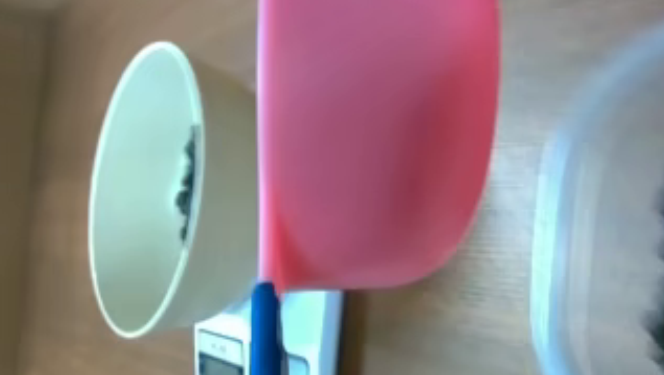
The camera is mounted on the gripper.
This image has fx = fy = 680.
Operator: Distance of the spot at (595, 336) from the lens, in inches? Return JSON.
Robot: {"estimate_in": 7.6}
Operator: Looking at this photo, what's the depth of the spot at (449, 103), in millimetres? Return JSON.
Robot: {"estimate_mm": 112}
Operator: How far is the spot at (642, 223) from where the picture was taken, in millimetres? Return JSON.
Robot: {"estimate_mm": 203}
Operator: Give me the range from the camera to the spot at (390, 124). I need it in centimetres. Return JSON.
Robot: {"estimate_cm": 11.0}
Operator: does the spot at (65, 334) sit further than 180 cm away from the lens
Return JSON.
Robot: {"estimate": false}
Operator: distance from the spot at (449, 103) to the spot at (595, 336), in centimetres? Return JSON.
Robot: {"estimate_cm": 11.3}
